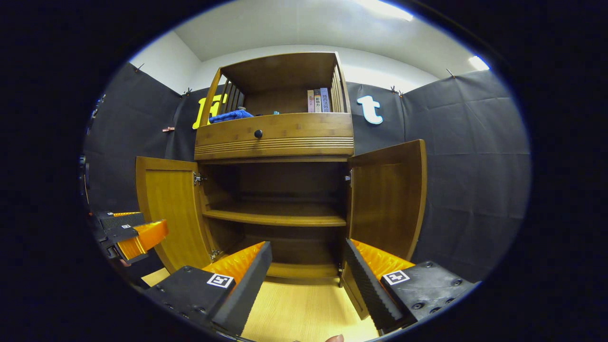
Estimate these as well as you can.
So how far away from us is the shelf at (275, 217) in this picture? A rough figure will do.
0.51 m
Could you figure out which of point (273, 266) and point (300, 123) is farther away?
Point (273, 266)
Give the 3D distance separating the wooden shoe cabinet at (275, 137) and the blue cloth at (230, 115). A rough figure will do.
0.24 m
How far away from the viewer does the wooden shoe cabinet at (275, 137) sit? A rough figure will do.
0.43 m
